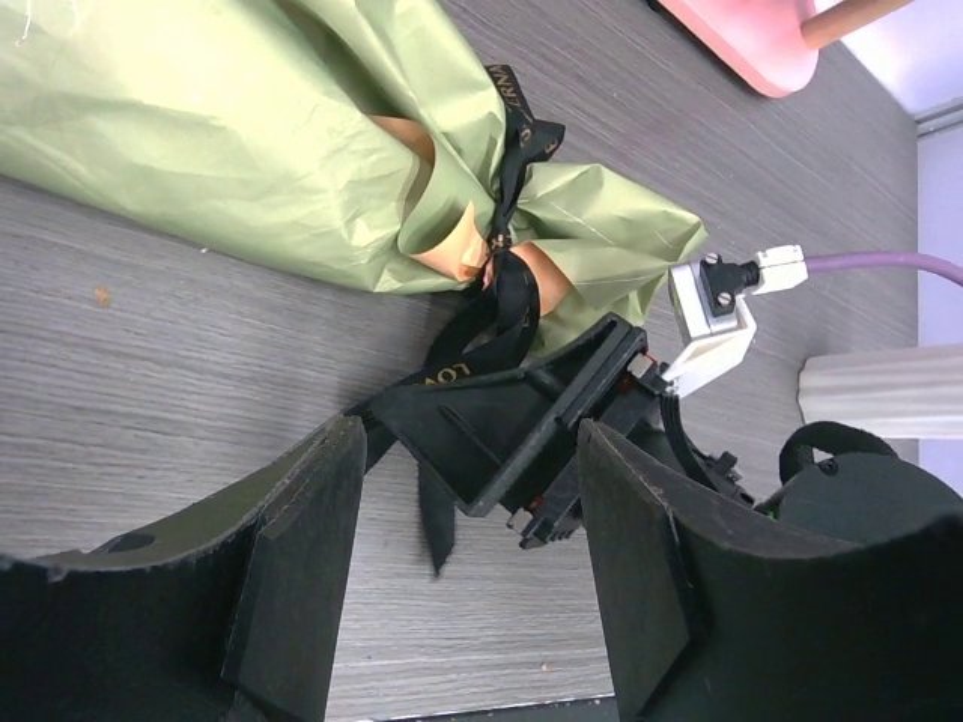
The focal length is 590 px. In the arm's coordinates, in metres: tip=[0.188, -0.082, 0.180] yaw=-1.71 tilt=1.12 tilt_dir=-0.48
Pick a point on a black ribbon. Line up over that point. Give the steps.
Black ribbon: at (503, 307)
Where the gripper would land: (275, 439)
Gap right in the image: about 0.097 m
Gap up in the image: about 0.069 m
Image right, in the arm's axes = (cos(yaw), sin(yaw)) = (cos(-1.71), sin(-1.71)) = (-0.139, -0.990)
Image up, in the arm's axes = (-sin(yaw), cos(yaw)) = (0.990, -0.139)
Move = gap right * image right + gap up * image up = 0.097 * (-0.139, -0.990) + 0.069 * (0.990, -0.139) = (0.055, -0.106) m
New position = tip + move = (0.188, -0.082) + (0.055, -0.106) = (0.243, -0.188) m
Length of the move = sqrt(0.055^2 + (-0.106)^2) = 0.119 m
Lined up already (within 0.02 m)? 0.119 >= 0.02, so no
